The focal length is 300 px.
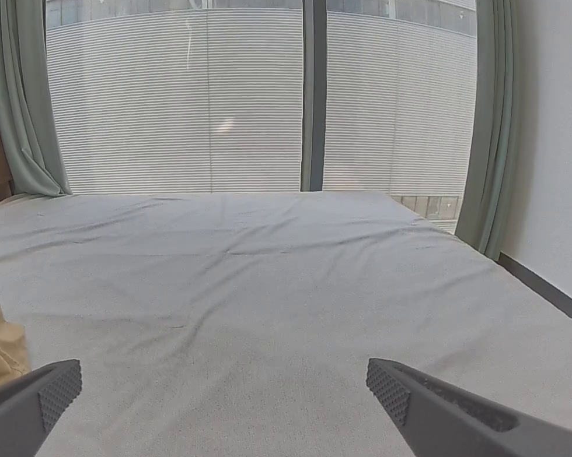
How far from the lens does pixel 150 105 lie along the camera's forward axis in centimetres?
135.3

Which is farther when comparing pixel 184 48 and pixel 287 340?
pixel 184 48

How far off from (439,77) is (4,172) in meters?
2.350

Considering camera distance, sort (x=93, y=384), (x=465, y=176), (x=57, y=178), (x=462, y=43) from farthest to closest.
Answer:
(x=465, y=176) → (x=462, y=43) → (x=57, y=178) → (x=93, y=384)

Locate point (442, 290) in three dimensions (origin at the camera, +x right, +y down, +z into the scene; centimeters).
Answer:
(36.9, 14.5, 68.6)

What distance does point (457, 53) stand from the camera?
1.434 meters

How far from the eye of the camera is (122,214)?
1036 mm

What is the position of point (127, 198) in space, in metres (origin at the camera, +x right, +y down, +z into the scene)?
(-0.714, -0.134, 1.241)

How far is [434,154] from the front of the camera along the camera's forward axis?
1.607 meters

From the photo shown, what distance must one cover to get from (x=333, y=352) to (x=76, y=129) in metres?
1.606

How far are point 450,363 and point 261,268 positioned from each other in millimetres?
455

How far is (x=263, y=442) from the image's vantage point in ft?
1.075

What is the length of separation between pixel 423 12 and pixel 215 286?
5.535 ft

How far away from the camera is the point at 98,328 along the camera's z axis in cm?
46.9

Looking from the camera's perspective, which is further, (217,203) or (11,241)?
(217,203)

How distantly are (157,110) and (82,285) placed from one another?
43.21 inches

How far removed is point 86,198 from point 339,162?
1.267 m

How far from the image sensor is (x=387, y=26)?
1343mm

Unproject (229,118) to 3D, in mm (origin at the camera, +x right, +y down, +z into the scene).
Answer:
(-273, -560, 1454)

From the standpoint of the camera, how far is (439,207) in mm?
1719

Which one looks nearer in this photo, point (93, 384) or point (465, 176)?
point (93, 384)

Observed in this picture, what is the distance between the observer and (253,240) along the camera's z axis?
0.896 meters

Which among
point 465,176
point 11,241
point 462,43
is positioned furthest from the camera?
point 465,176
